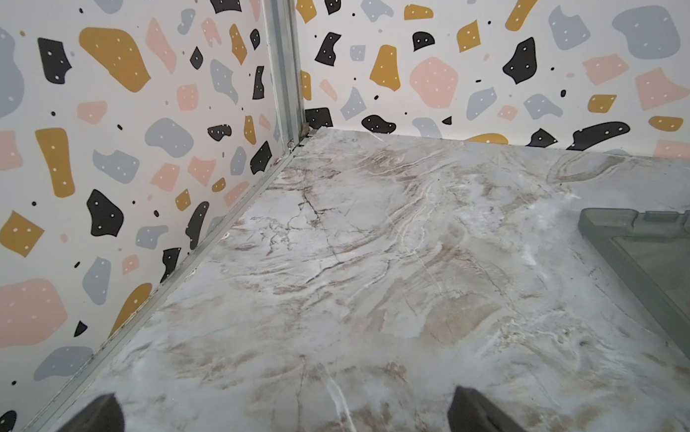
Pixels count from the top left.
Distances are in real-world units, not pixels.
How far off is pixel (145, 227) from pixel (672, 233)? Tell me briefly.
Straight-line distance, pixel (672, 233) to pixel (145, 227): 44.8 centimetres.

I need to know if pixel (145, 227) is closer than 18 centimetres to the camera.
no

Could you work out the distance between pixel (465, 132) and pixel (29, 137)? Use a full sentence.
Pixel (465, 132) and pixel (29, 137) sit about 46.9 centimetres from each other.

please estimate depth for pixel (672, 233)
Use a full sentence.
The range from the camera to pixel (672, 233) is 30.5 centimetres.

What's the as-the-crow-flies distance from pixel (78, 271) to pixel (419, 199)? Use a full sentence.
The straight-line distance between pixel (78, 271) and pixel (419, 199) is 32.3 centimetres.

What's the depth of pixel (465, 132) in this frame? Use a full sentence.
From the look of it, pixel (465, 132) is 47.9 centimetres from the camera.

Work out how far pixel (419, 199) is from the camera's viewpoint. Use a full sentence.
In camera coordinates, pixel (419, 199) has a depth of 35.8 centimetres.

